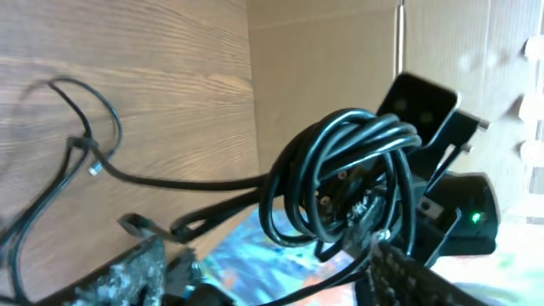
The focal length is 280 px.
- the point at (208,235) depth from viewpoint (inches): 26.3
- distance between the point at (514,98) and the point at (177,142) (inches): 32.6
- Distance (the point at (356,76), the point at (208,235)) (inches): 23.1
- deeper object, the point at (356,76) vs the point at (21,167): point at (356,76)
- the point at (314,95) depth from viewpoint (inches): 32.9
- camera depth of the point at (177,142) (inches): 22.0
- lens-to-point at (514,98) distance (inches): 27.3
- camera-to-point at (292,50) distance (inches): 32.4
